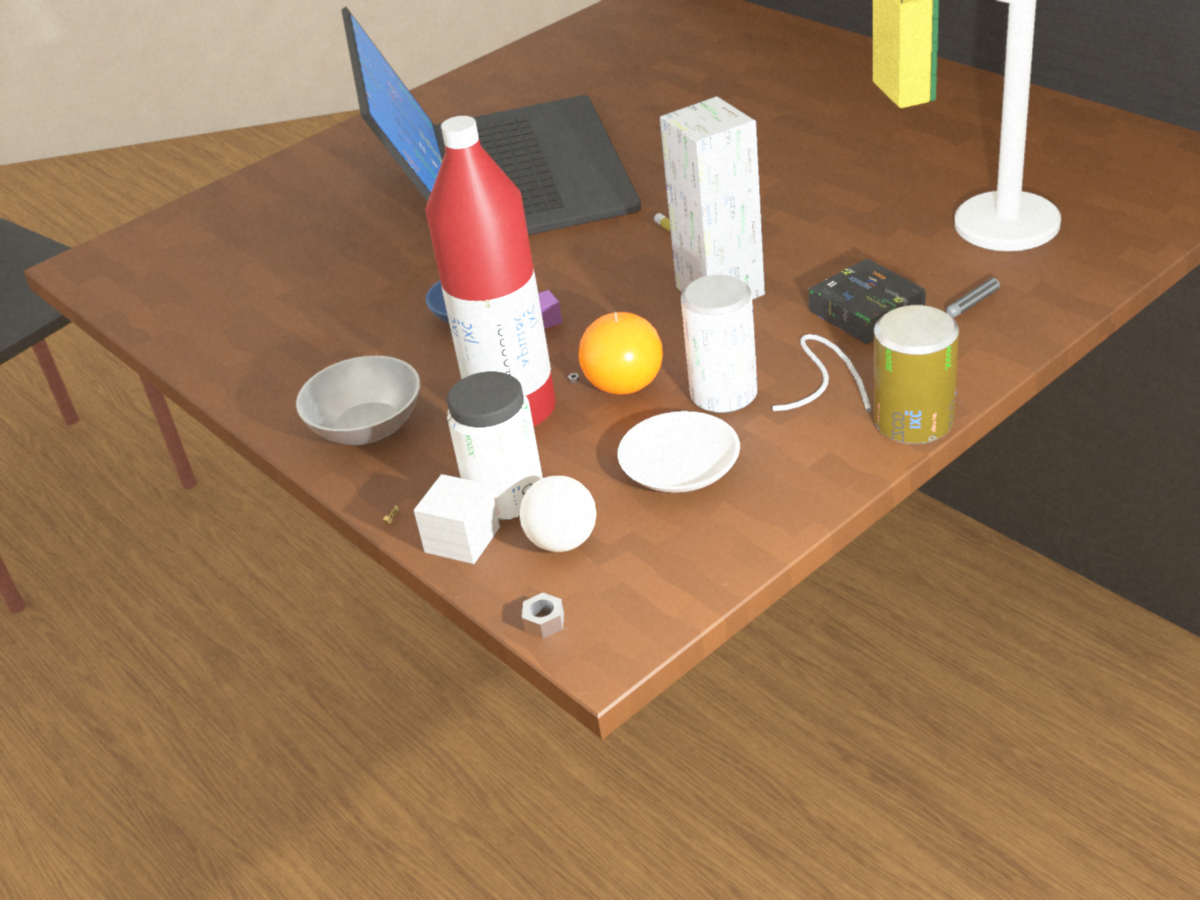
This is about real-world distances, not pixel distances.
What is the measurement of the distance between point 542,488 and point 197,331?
0.58 meters

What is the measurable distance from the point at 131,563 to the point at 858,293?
1564 millimetres

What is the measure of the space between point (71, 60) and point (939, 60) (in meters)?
2.59

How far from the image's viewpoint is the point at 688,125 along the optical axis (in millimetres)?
1441

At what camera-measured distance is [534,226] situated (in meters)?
1.71

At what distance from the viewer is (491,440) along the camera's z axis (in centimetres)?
125.8

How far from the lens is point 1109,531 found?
85.41 inches

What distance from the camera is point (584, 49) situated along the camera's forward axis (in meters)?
2.12

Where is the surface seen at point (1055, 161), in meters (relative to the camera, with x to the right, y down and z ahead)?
(0.539, -0.341, 1.710)

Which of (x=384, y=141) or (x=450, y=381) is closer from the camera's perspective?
(x=450, y=381)

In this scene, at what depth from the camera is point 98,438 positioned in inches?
112.41

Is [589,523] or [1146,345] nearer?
[589,523]

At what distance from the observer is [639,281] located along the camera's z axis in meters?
1.61

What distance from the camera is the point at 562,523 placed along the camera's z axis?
123.8cm

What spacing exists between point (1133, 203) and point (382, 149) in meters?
0.95

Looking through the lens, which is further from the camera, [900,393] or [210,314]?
[210,314]

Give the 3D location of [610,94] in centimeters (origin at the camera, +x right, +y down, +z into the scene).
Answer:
(1.4, -48.9, 198.9)
